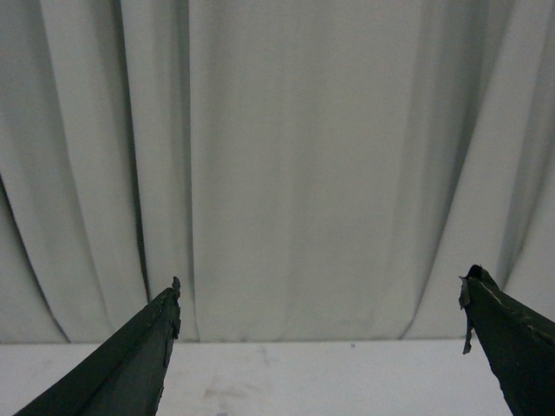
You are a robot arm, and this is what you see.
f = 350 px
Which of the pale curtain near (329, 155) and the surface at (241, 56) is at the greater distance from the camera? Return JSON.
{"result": "pale curtain near (329, 155)"}
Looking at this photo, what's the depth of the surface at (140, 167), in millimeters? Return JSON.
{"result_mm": 424}
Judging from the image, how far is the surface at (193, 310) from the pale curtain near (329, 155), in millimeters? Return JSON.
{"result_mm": 317}
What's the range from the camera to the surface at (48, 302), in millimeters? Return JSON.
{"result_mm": 525}
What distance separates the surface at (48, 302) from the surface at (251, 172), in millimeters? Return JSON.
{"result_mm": 380}
